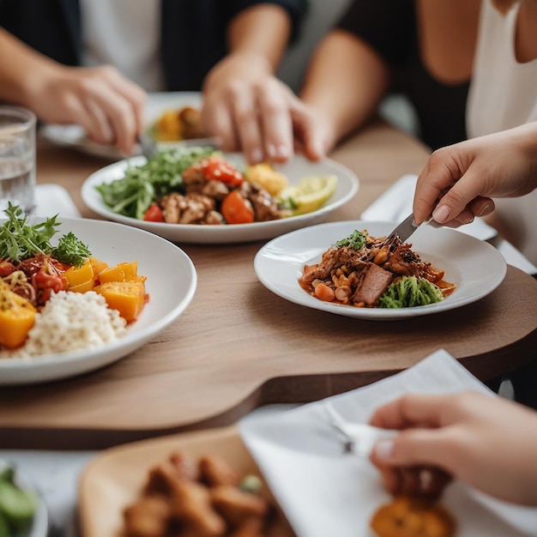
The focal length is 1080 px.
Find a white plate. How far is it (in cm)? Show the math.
Pixel: (228, 231)
Edges: (89, 208), (357, 190)
Size in pixels = √((357 − 89)² + (208 − 190)²) = 269 px
True size ≈ 26.3 cm
Distance = focal length × true size / size in pixels = 1080 × 26.3 / 269 = 105.6 cm
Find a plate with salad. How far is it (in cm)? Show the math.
Pixel: (218, 196)
Edges: (81, 193), (354, 193)
Size in pixels = 354 − 81 = 273 px
True size ≈ 27.8 cm
Distance = focal length × true size / size in pixels = 1080 × 27.8 / 273 = 110.0 cm
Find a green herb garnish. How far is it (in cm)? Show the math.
Pixel: (150, 181)
Edges: (106, 205), (213, 147)
Size in pixels = √((213 − 106)² + (205 − 147)²) = 122 px
True size ≈ 12.5 cm
Distance = focal length × true size / size in pixels = 1080 × 12.5 / 122 = 110.7 cm
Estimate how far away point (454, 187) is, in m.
0.906
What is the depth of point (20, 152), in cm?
109.0
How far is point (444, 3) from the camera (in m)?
1.386
